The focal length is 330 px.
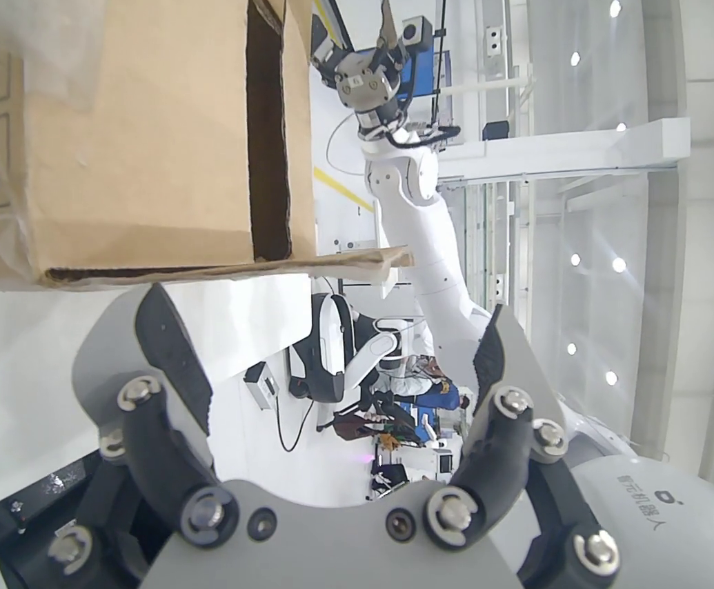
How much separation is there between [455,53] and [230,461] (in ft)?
25.22

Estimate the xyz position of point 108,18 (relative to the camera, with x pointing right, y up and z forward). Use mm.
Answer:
(-104, 115, 121)

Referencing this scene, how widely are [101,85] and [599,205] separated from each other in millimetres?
9144

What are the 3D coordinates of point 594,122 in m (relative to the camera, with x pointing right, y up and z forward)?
(4.635, 3.366, 6.446)

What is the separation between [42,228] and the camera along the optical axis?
0.10m

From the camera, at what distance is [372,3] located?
9.516 ft

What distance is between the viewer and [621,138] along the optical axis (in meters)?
5.96

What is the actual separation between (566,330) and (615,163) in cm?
376.3

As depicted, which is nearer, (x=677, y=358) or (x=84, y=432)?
(x=84, y=432)

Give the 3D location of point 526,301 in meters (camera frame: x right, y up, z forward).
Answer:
(3.919, -0.154, 7.858)

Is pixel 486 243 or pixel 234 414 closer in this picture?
pixel 234 414

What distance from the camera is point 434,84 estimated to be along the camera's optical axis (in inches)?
174.57

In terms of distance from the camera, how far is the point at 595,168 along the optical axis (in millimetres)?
6132

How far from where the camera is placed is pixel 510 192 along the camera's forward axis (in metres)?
7.18

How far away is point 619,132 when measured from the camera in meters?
5.91

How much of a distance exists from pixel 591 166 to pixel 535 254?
7.093ft

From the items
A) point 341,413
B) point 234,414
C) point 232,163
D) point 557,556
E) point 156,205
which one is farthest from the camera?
point 341,413

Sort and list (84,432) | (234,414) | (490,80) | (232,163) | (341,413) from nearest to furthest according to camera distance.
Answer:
(232,163) < (84,432) < (234,414) < (341,413) < (490,80)

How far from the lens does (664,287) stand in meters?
6.26

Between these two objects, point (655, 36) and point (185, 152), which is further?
point (655, 36)

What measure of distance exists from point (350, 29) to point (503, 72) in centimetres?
452.7

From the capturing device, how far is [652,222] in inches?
255.00

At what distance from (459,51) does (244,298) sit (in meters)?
7.72
